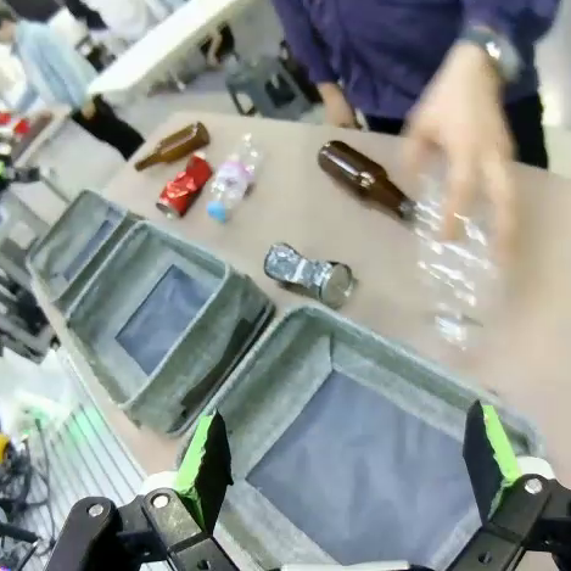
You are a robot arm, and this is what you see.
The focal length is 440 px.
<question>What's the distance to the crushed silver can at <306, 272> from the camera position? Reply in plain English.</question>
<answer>The depth is 0.508 meters.</answer>
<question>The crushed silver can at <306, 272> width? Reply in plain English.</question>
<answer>Just about 0.041 meters.</answer>
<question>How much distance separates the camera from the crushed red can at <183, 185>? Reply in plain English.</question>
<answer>Its depth is about 0.772 meters.</answer>
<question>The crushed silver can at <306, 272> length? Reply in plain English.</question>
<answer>My estimate is 0.114 meters.</answer>
